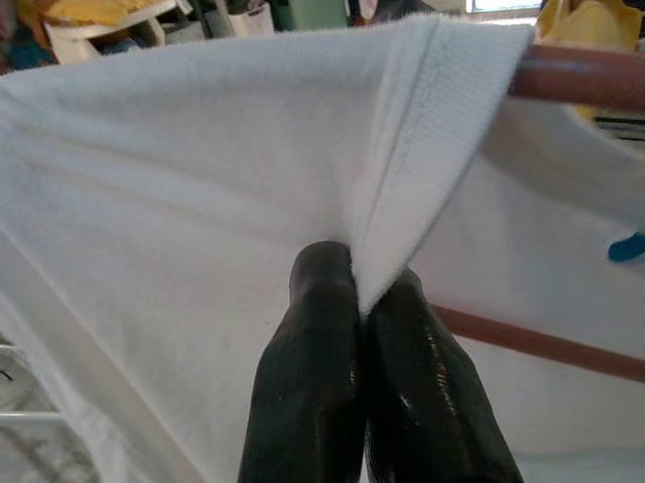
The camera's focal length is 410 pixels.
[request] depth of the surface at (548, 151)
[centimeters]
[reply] 9.9 cm.
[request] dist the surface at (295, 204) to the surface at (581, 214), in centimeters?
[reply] 7.9 cm.
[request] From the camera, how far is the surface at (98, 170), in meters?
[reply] 0.108 m.
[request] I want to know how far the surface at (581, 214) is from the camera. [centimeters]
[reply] 11.3 cm.
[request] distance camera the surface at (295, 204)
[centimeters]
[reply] 9.6 cm.
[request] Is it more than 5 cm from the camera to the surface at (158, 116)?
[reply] Yep.
